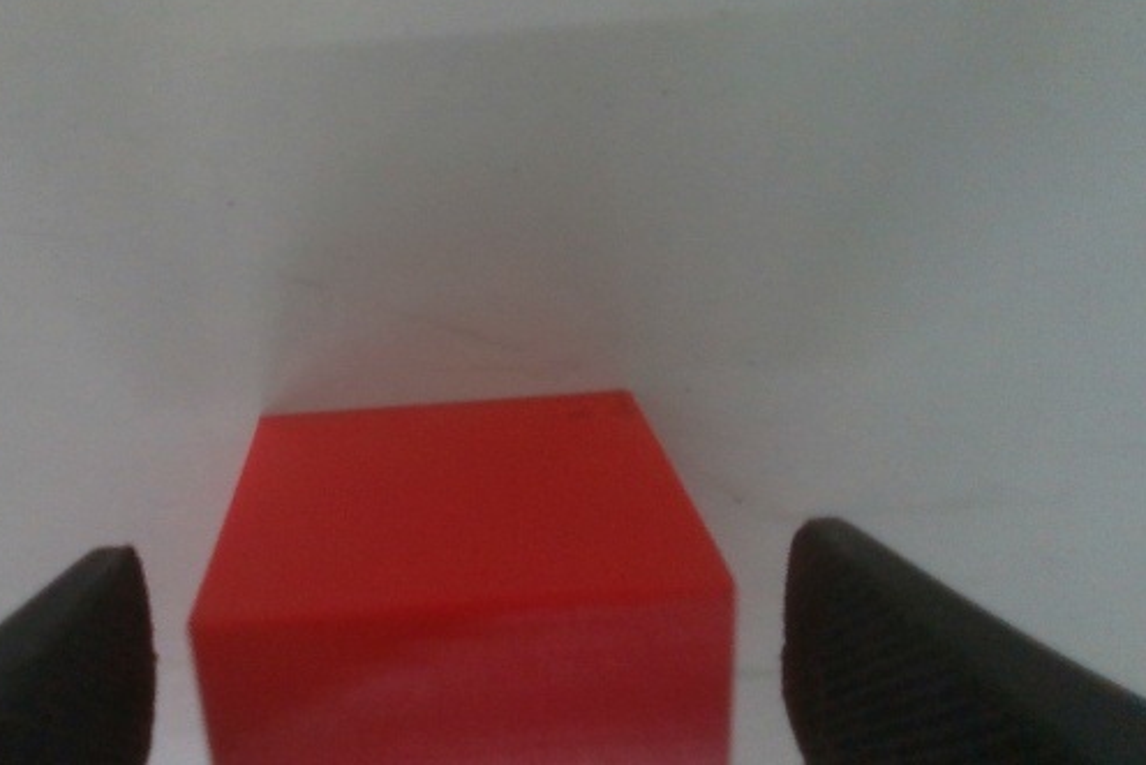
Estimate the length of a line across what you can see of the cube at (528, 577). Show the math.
True size: about 5.3 cm
Opposite edges: (204, 577), (731, 577)
Size in pixels = 731 - 204 = 527 px
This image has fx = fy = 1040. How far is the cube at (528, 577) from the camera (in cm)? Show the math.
Distance from the camera = focal length * true size / size in pixels = 1040 * 5.3 / 527 = 10.5 cm
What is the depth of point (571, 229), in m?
0.14
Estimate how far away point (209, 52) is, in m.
0.13
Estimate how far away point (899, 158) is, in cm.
13.8
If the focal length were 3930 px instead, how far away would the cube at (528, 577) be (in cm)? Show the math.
Distance from the camera = focal length * true size / size in pixels = 3930 * 5.3 / 527 = 39.5 cm
